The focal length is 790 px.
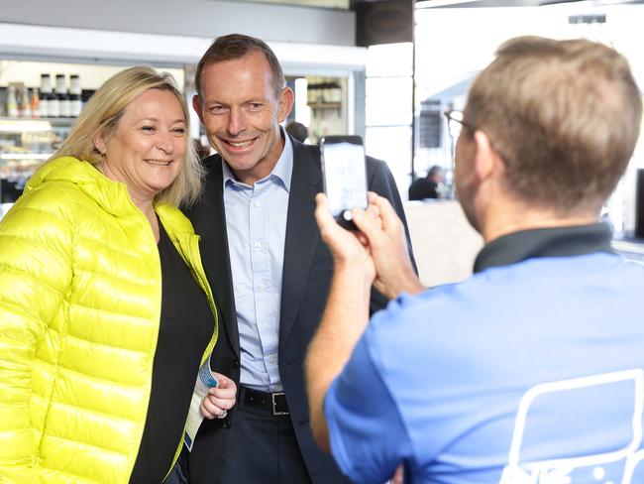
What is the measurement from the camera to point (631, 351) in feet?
3.12

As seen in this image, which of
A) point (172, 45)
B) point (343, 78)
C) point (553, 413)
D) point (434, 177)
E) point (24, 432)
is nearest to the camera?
point (553, 413)

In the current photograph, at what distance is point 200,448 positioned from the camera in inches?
81.1

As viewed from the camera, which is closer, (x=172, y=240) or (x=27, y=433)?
(x=27, y=433)

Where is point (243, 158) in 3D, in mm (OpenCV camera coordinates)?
(-205, -218, 2064)

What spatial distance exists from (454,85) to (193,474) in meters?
13.0

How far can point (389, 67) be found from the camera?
793 centimetres

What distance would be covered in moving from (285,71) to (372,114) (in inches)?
53.4

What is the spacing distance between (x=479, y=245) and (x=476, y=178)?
2924 millimetres

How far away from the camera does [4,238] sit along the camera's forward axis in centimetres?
167

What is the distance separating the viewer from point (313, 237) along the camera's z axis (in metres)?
2.05

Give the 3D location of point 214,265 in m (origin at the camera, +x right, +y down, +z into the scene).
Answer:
(-0.28, 0.06, 2.04)

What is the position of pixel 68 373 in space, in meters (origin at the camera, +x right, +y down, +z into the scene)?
(-0.56, 0.29, 1.74)

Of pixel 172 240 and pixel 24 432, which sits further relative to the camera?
pixel 172 240

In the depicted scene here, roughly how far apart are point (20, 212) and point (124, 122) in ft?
1.29

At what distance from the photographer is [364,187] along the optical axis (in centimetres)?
124

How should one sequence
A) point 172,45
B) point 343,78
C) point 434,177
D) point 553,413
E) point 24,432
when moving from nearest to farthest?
point 553,413 → point 24,432 → point 172,45 → point 343,78 → point 434,177

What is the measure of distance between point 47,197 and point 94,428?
1.70 ft

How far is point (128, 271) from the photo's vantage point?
5.88 feet

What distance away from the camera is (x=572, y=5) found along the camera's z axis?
671 cm

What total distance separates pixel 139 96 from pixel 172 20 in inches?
193

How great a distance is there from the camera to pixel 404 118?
8.04 meters
